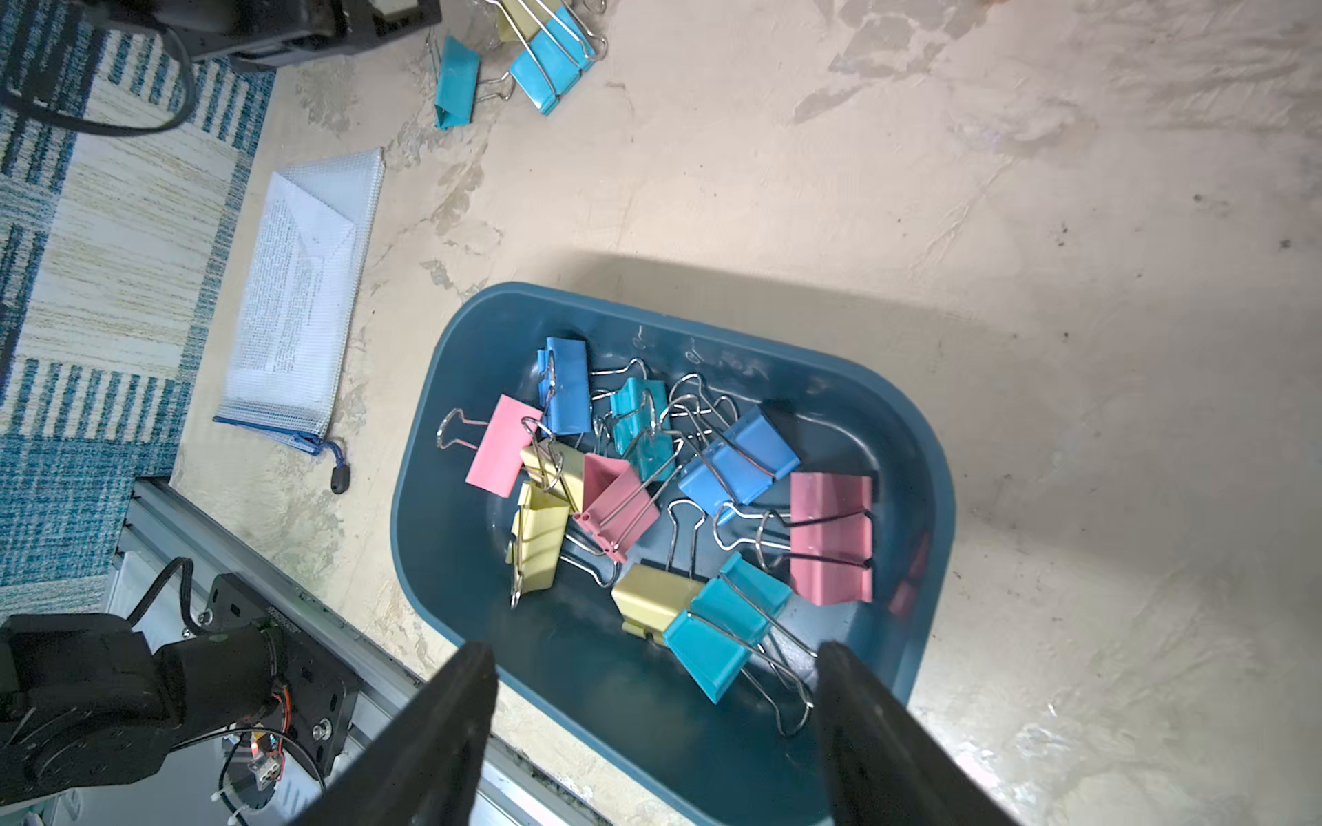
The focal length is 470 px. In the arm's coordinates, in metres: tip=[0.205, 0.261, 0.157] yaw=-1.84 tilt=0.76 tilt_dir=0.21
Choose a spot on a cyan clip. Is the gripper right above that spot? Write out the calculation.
Cyan clip: pixel (721, 628)
Going straight down, the gripper lands at: (769, 584)
Gap right in the picture ≈ -0.018 m
Gap up in the picture ≈ -0.017 m
Picture right, in the arm's axes = (cos(yaw), sin(yaw)) = (cos(-1.84), sin(-1.84)) = (-0.266, -0.964)
Picture up, in the arm's axes = (-sin(yaw), cos(yaw)) = (0.964, -0.266)
Move = gap right * picture right + gap up * picture up = -0.018 * (-0.266, -0.964) + (-0.017) * (0.964, -0.266) = (-0.012, 0.022) m
Target = tip + move = (0.205, 0.261) + (-0.012, 0.022) = (0.193, 0.283) m
Length of the move = sqrt((-0.012)^2 + 0.022^2) = 0.025 m
Lined up (within 0.02 m)? 0.025 >= 0.02, so no
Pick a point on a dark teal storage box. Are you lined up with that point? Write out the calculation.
Dark teal storage box: pixel (909, 442)
Going straight down, the gripper lands at: (769, 584)
Gap right in the picture ≈ 0.057 m
Gap up in the picture ≈ 0.052 m
Picture right, in the arm's axes = (cos(yaw), sin(yaw)) = (cos(-1.84), sin(-1.84)) = (-0.266, -0.964)
Picture up, in the arm's axes = (-sin(yaw), cos(yaw)) = (0.964, -0.266)
Move = gap right * picture right + gap up * picture up = 0.057 * (-0.266, -0.964) + 0.052 * (0.964, -0.266) = (0.035, -0.069) m
Target = tip + move = (0.205, 0.261) + (0.035, -0.069) = (0.240, 0.192) m
Length of the move = sqrt(0.035^2 + (-0.069)^2) = 0.077 m
Lined up (within 0.02 m)? 0.077 >= 0.02, so no
